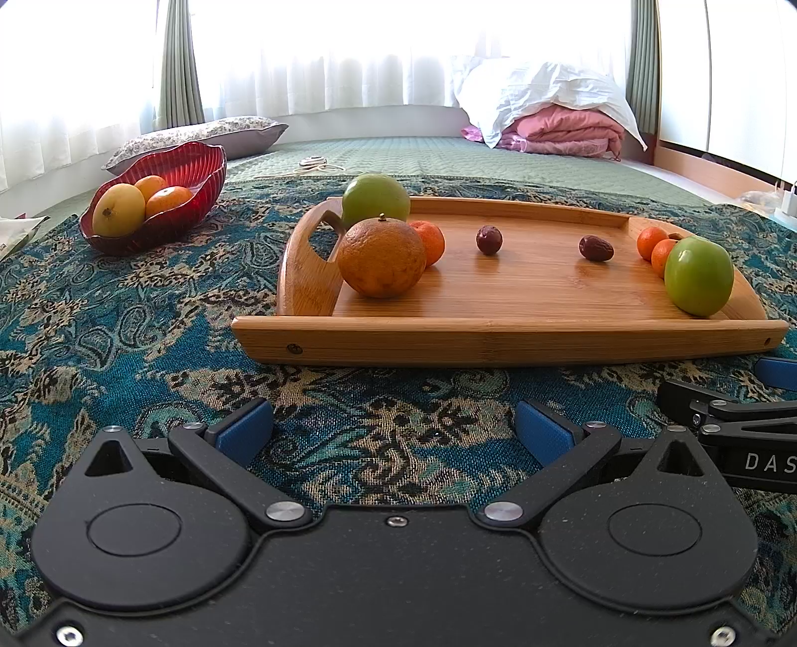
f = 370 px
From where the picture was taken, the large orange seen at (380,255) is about 201 mm away.
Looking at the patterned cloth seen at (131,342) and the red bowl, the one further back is the red bowl.
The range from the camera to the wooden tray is 222 mm.
